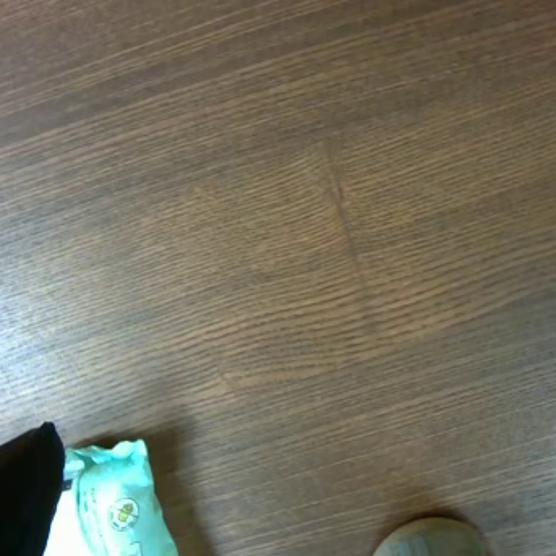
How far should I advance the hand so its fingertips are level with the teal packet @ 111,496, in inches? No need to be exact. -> 3
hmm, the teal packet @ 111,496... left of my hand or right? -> left
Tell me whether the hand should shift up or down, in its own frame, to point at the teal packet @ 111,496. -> down
